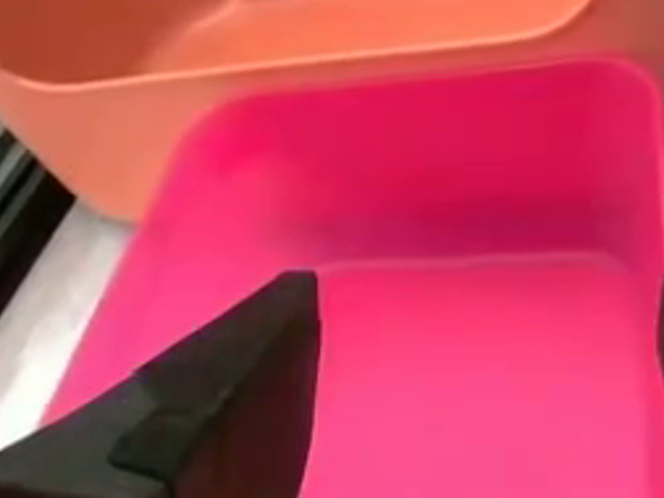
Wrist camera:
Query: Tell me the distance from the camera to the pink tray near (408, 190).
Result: Somewhere near 247 mm.
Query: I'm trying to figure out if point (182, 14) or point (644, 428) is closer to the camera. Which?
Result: Point (644, 428), by the look of it.
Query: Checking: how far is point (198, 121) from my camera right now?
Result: Roughly 242 mm from the viewpoint.
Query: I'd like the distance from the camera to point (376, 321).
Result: 255 mm or so.
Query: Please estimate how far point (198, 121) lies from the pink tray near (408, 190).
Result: That's roughly 63 mm.
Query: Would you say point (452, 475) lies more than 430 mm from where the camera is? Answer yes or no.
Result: no
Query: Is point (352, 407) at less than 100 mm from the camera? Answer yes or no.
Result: no
